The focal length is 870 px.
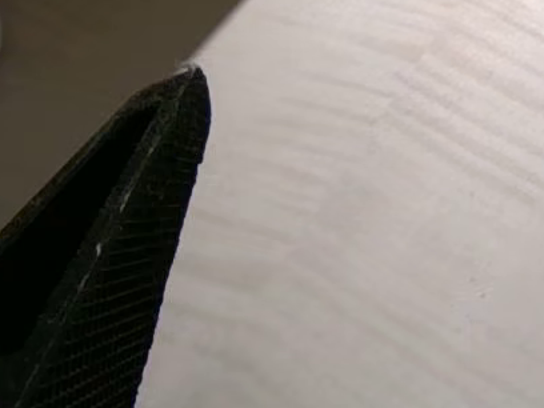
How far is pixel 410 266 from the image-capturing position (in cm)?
28.8

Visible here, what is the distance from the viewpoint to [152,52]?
0.36 m

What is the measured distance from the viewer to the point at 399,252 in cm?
29.1

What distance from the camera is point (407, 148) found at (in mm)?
314

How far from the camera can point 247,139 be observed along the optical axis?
12.85 inches

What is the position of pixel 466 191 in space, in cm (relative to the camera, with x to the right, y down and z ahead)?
(6.8, -0.4, 30.0)

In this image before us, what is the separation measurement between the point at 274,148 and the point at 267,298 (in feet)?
0.20

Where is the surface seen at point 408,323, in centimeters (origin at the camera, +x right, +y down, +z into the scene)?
(4.4, 3.8, 27.7)

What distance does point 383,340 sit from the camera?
0.902 feet

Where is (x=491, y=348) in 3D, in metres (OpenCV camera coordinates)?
(0.069, 0.046, 0.268)

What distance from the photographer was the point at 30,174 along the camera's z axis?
1.086 ft

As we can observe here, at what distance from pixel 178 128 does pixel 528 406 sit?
181 millimetres

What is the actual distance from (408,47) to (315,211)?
0.08 meters

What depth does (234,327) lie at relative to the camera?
28.6cm

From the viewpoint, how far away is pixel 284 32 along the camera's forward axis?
353 mm

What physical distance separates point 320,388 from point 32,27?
198 mm
